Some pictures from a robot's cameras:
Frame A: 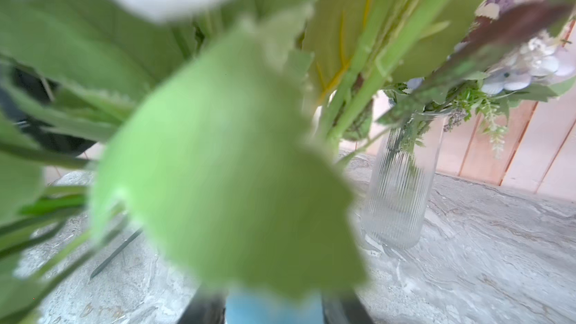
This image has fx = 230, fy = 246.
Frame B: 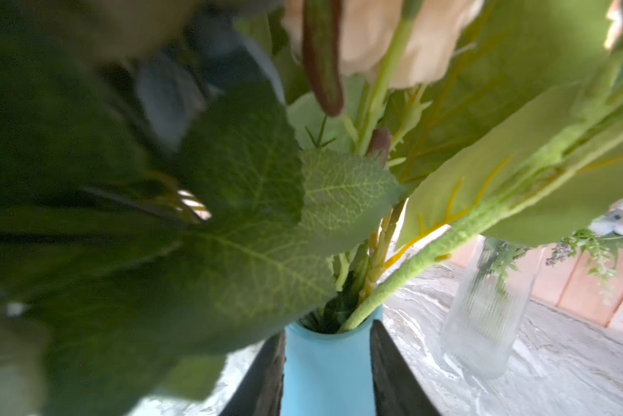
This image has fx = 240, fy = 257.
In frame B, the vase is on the right.
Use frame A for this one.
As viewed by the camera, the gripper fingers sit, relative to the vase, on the left.
